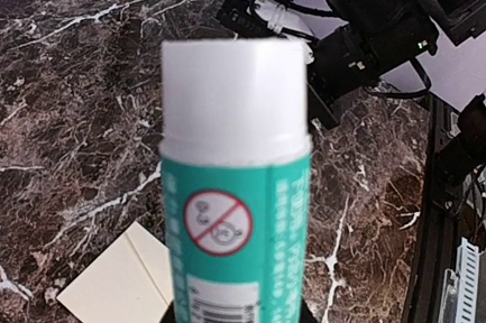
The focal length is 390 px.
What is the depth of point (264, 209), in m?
0.052
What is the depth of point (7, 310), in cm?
25.7
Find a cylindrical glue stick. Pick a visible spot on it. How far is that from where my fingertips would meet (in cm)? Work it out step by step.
Where the fingertips would meet: pixel (237, 309), depth: about 9.2 cm
Cylindrical glue stick: pixel (236, 141), depth: about 5.0 cm
Ahead = object depth - fingertip depth = 5.0 - 9.2 = -4.2 cm
Right of the fingertips: about -0.1 cm
Down from the fingertips: about -4.9 cm
Total distance = sqrt(ahead^2 + right^2 + down^2) = sqrt((-4.2)^2 + (-0.1)^2 + (-4.9)^2) = 6.5 cm
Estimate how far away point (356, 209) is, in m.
0.460
